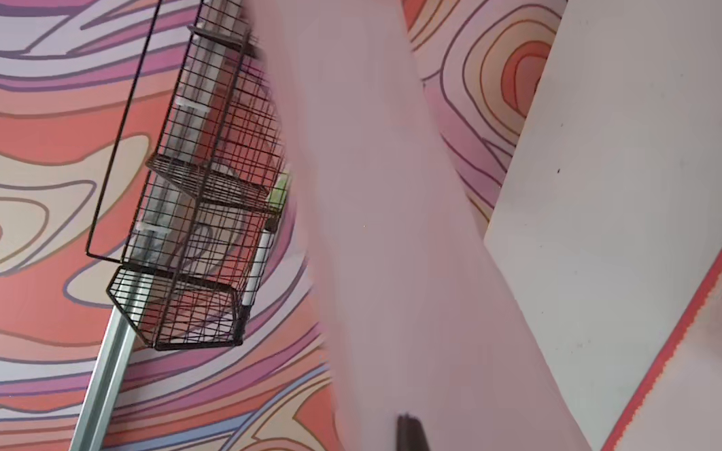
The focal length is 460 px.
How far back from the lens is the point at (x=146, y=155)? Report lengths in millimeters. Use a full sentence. In camera coordinates, the point at (x=146, y=155) has a depth of 516 mm.
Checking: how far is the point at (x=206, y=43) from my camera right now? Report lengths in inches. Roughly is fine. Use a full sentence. The depth of the point at (x=206, y=43) is 19 in.
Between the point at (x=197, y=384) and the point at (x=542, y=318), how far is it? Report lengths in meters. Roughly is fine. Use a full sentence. Between the point at (x=542, y=318) and the point at (x=197, y=384), the distance is 0.41 m.
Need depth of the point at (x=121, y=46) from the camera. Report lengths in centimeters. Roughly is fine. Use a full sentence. Relative to the camera, the point at (x=121, y=46) sits at a depth of 49 cm.
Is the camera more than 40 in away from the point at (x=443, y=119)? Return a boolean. False
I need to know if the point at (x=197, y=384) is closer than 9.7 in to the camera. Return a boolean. False
